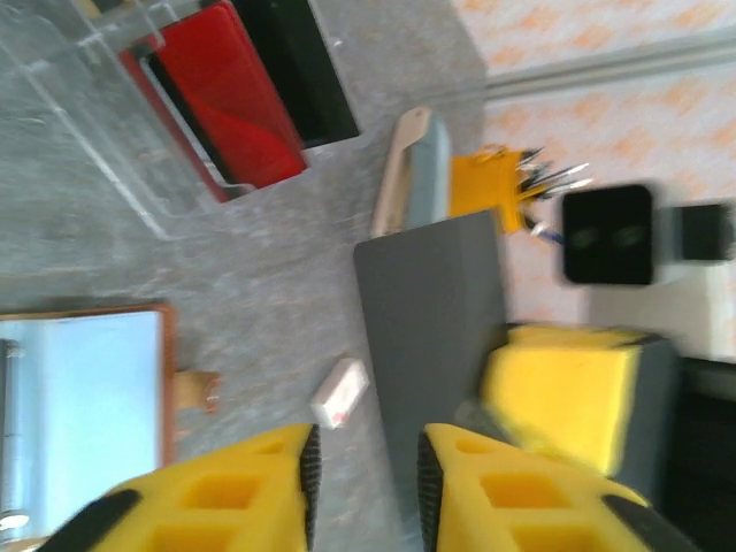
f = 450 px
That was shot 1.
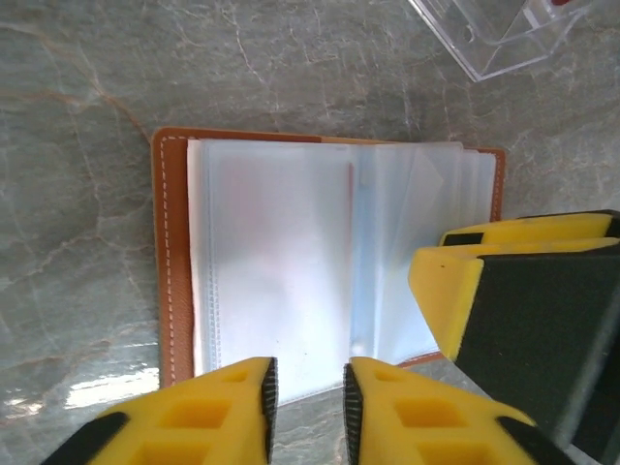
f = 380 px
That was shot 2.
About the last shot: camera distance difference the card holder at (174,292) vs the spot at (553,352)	25 millimetres
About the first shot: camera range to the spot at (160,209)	251 millimetres
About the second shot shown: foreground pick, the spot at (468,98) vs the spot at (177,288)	the spot at (177,288)
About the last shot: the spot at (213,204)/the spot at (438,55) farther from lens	the spot at (438,55)
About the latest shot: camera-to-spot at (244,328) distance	136 millimetres
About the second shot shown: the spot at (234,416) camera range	63 millimetres
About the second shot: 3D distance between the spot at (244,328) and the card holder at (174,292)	28 millimetres
